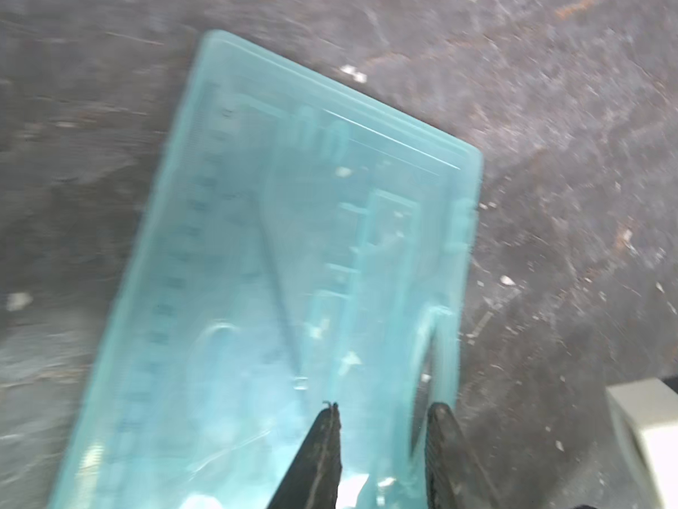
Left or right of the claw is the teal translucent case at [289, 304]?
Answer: left
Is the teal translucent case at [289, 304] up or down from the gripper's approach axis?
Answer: down
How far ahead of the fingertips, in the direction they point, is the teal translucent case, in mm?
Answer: 80 millimeters
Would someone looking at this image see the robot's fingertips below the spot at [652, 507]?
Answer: no
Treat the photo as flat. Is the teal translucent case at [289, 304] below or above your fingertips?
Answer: above
